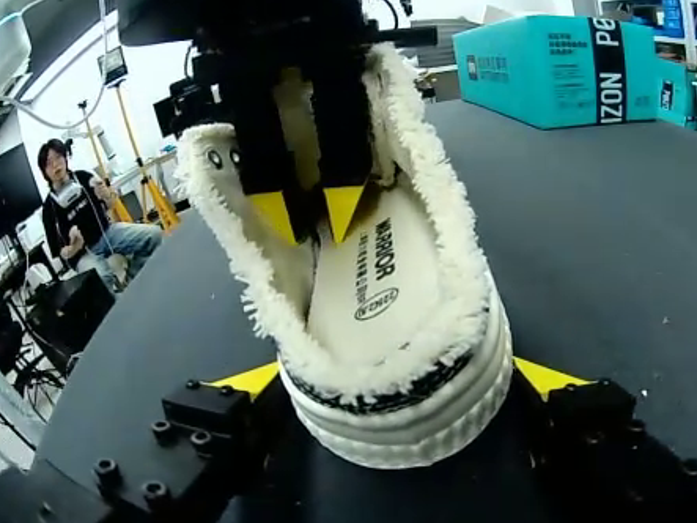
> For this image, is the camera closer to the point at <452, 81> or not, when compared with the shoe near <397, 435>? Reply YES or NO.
NO
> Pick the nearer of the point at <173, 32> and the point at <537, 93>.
the point at <173, 32>
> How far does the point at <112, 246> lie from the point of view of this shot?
approx. 1662 mm
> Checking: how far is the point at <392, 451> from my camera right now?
approx. 77 mm
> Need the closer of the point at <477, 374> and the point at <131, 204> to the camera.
the point at <477, 374>
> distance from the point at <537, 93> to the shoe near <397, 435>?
approx. 401 mm
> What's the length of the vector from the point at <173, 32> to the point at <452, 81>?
approx. 1948 mm
